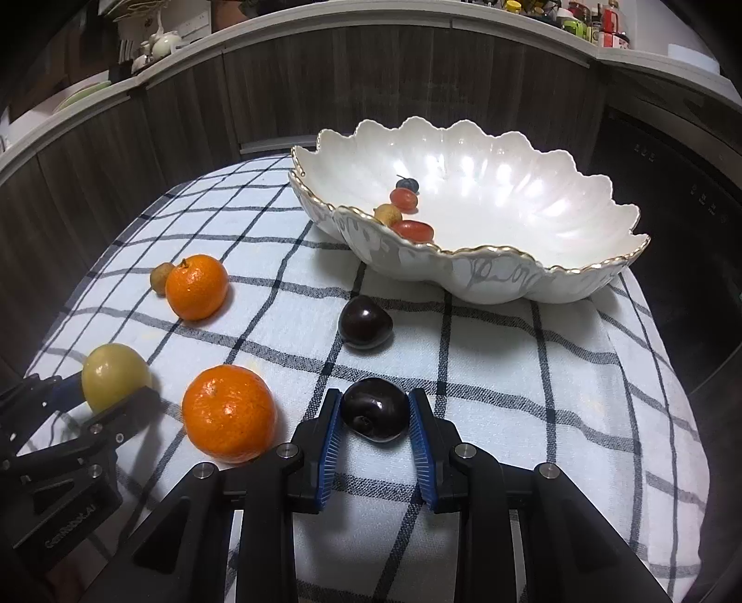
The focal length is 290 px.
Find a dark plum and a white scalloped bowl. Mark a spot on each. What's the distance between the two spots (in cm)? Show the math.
Dark plum: at (375, 408), depth ≈ 10.8 cm
White scalloped bowl: at (487, 274), depth ≈ 11.0 cm
Offset across the image ≈ 7.0 cm
Depth offset = 11.0 - 10.8 = 0.2 cm
Total distance = √(offset across the image² + depth offset²) = √(7.0² + 0.2²) = 7.0 cm
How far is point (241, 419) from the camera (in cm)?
9.7
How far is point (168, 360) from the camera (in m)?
0.149
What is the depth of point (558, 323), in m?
0.156
